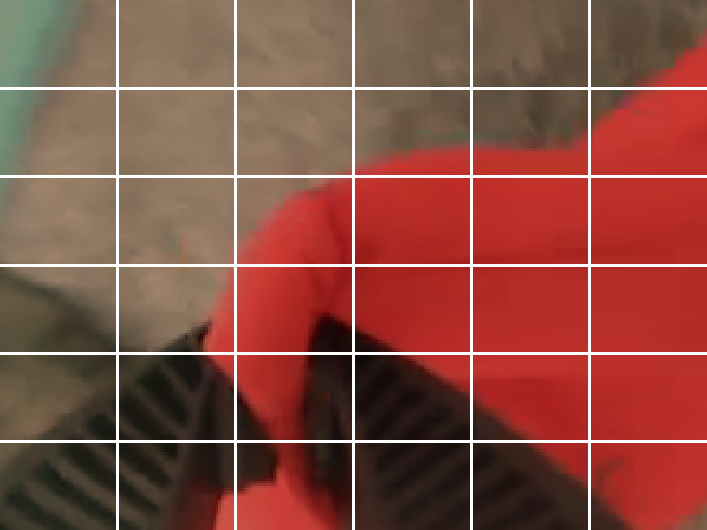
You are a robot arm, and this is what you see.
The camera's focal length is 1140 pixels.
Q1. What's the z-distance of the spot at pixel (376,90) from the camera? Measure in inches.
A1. 10.0

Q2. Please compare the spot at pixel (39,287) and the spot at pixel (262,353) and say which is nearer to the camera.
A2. spot at pixel (262,353)

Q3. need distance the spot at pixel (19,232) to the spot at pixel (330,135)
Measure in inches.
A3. 3.1

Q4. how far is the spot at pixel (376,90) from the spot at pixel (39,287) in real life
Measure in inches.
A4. 3.7

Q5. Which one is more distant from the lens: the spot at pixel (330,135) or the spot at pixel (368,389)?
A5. spot at pixel (330,135)

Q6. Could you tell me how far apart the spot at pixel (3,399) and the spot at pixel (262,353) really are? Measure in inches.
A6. 6.1

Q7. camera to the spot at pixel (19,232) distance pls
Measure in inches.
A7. 10.7

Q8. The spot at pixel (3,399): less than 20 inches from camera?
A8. Yes

